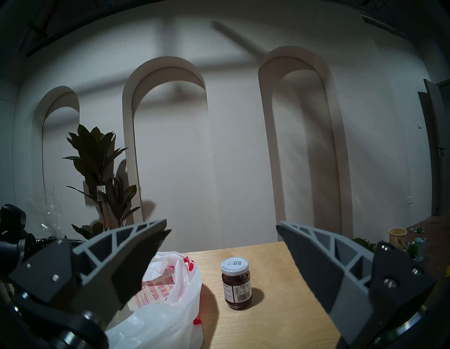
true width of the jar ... 0.055 m
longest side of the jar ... 0.105 m
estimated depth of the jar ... 0.307 m
